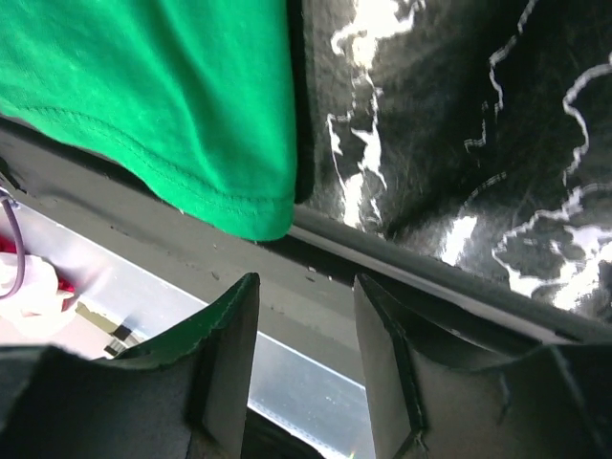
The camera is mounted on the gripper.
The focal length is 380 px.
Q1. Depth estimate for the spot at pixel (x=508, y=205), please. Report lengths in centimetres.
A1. Its depth is about 10.7 cm.

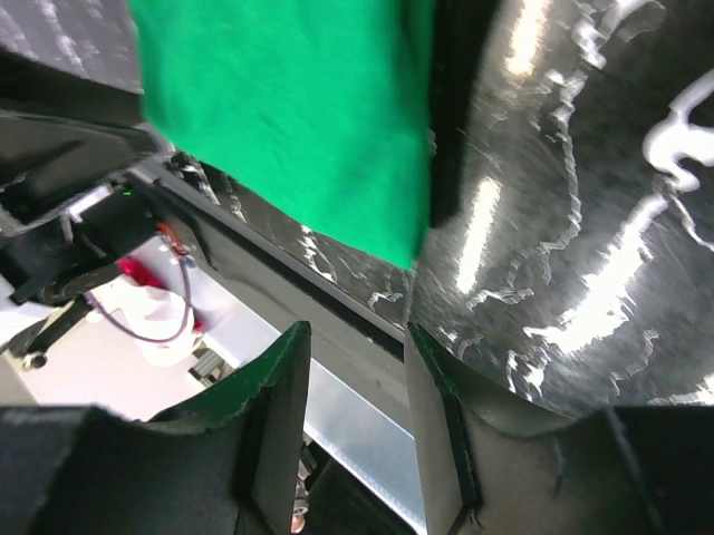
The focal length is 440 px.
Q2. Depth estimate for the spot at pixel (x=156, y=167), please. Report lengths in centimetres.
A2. Its depth is about 40.8 cm.

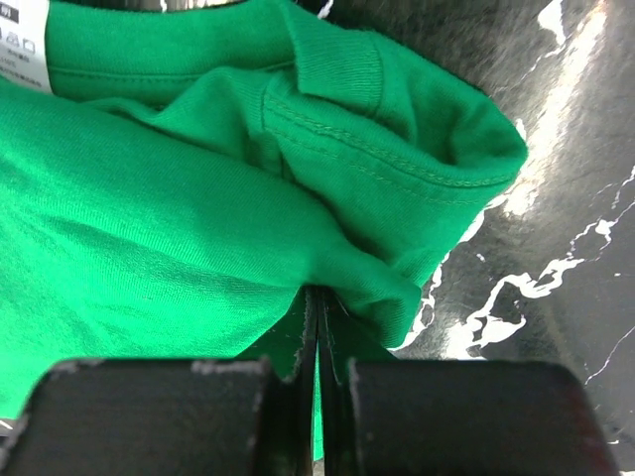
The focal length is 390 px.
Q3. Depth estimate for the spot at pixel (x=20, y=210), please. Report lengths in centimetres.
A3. Its depth is about 11.4 cm.

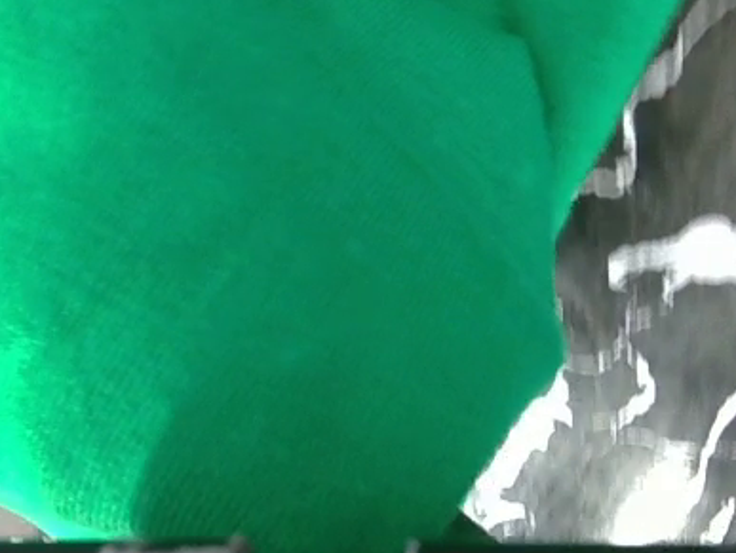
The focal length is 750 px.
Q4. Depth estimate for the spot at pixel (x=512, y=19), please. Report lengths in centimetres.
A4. Its depth is about 9.6 cm.

